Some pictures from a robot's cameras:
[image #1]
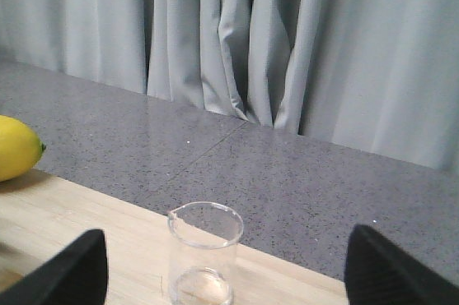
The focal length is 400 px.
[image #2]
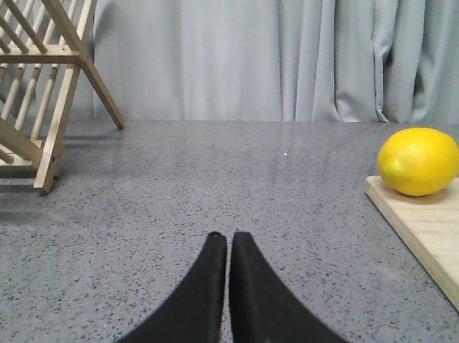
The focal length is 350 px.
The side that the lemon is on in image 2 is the right.
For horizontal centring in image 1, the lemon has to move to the right.
